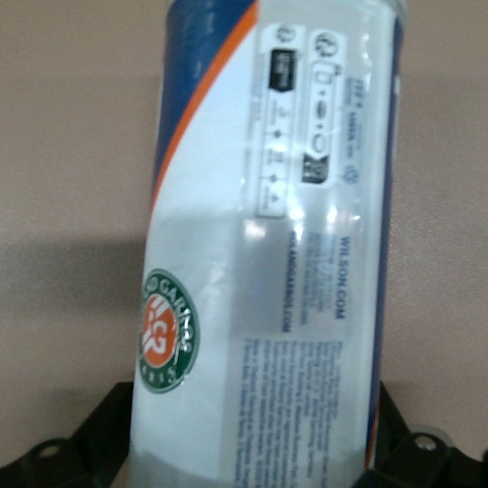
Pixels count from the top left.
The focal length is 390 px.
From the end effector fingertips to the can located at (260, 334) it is 7.9 centimeters.
